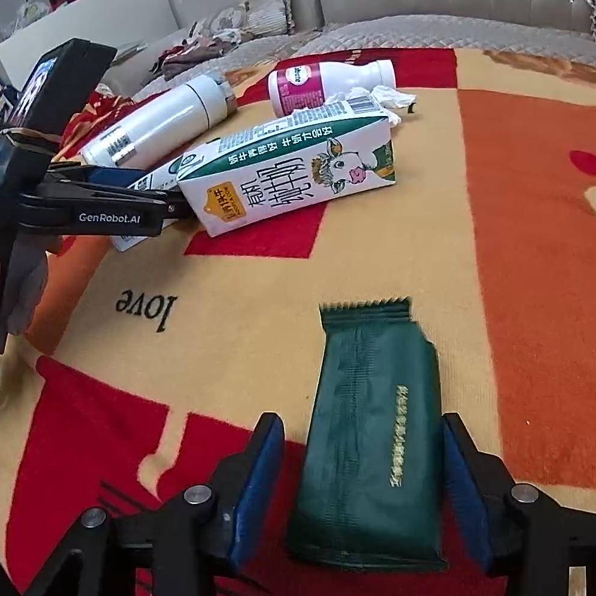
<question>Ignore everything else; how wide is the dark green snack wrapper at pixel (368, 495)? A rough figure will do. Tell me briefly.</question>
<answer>Edge to edge, the dark green snack wrapper at pixel (368, 495) spans 4 cm.</answer>
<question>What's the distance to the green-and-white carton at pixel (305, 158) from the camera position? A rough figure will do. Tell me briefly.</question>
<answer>In camera coordinates, the green-and-white carton at pixel (305, 158) has a depth of 18 cm.</answer>
